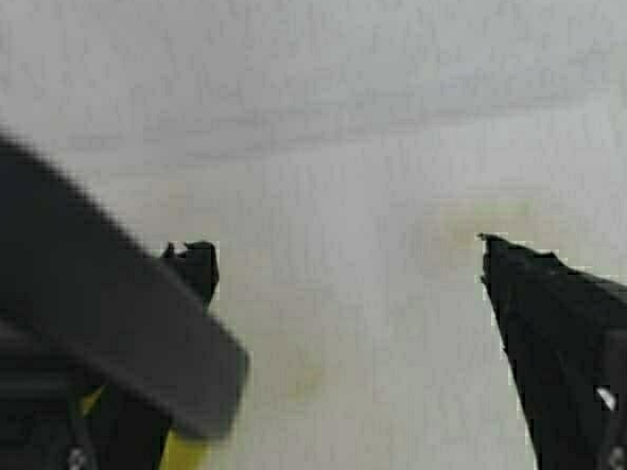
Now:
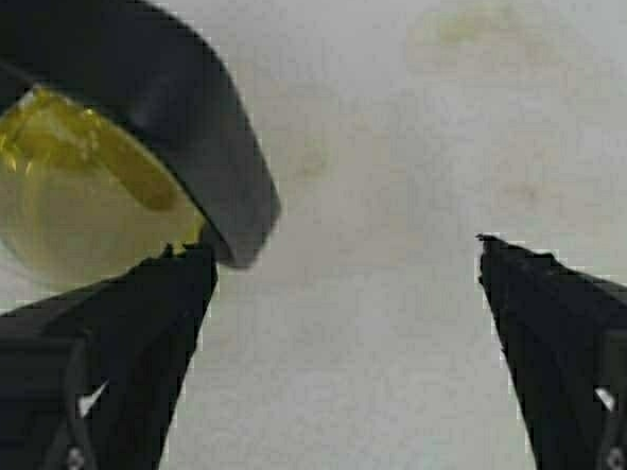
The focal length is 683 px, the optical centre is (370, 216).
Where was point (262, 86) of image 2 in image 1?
[259, 283]
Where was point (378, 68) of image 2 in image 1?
[393, 267]
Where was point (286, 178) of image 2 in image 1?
[283, 399]
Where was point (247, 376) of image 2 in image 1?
out of view
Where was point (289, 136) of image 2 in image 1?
[287, 346]
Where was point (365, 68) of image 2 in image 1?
[378, 266]
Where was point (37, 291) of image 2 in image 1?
out of view
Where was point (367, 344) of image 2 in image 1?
out of view
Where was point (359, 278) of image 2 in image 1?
out of view
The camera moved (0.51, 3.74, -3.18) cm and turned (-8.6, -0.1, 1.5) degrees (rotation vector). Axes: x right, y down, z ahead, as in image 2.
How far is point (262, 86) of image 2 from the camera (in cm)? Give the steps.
Same point in image 1: (259, 283)
Lens distortion: small
Corrected for the turn = (259, 283) rotated by (8.6, 0.1, -1.5) degrees = (261, 183)
Disparity in y = 183 − 86 = 97 px
Pixels from centre = 183 − 216 = -33 px
Depth = (focal length × move down − pixels from centre × move ahead) / disparity = (683 × 3.74 − (-33) × (-3.18)) / 97 = (2554.42 − 104.94) / 97 = 2449.48 / 97 = 25.3 cm
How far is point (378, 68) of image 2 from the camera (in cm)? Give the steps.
Same point in image 1: (393, 267)
Lens distortion: small
Corrected for the turn = (393, 267) rotated by (8.6, 0.1, -1.5) degrees = (394, 164)
Disparity in y = 164 − 68 = 96 px
Pixels from centre = 164 − 216 = -52 px
Depth = (focal length × move down − pixels from centre × move ahead) / disparity = (683 × 3.74 − (-52) × (-3.18)) / 96 = (2554.42 − 165.36) / 96 = 2389.06 / 96 = 24.9 cm
